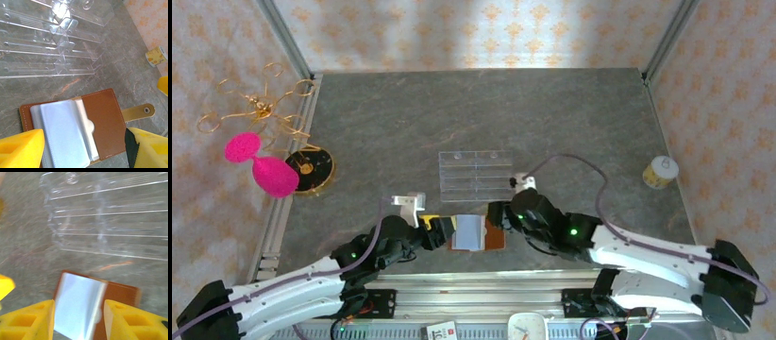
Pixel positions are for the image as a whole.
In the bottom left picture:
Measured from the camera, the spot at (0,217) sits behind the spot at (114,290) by 25.4 cm.
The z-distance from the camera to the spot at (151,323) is 6.3 cm.
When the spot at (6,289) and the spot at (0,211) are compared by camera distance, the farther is the spot at (0,211).
